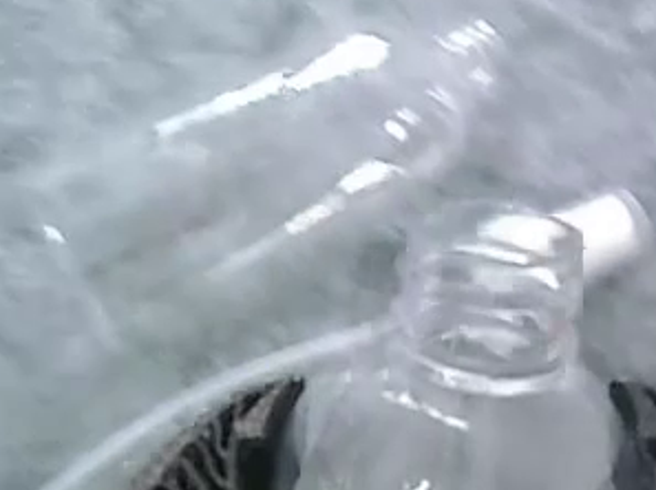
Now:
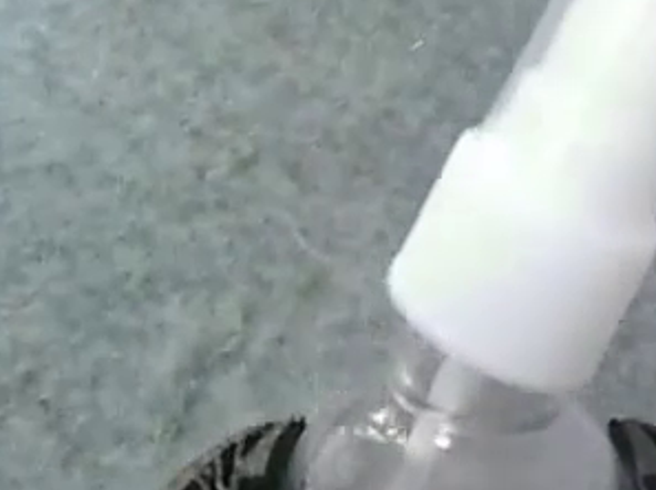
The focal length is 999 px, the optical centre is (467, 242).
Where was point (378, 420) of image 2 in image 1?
moved
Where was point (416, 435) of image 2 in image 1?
moved
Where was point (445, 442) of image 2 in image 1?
moved
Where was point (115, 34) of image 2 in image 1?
out of view
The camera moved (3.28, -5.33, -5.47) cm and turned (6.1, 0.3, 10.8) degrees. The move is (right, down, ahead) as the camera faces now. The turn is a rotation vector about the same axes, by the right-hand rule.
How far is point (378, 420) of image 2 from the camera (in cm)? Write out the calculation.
Match in image 1: it moved, so can't triangulate
Depth: about 11.2 cm
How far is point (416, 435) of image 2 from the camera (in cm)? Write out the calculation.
Match in image 1: it moved, so can't triangulate
Depth: about 11.0 cm
